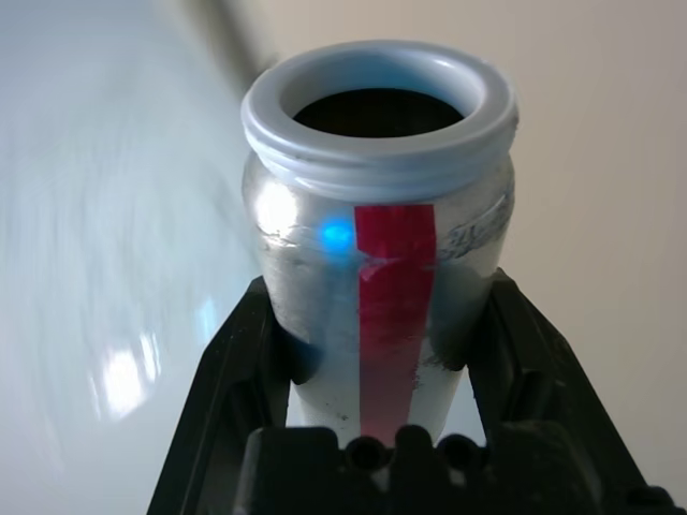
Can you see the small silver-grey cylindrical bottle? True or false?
true
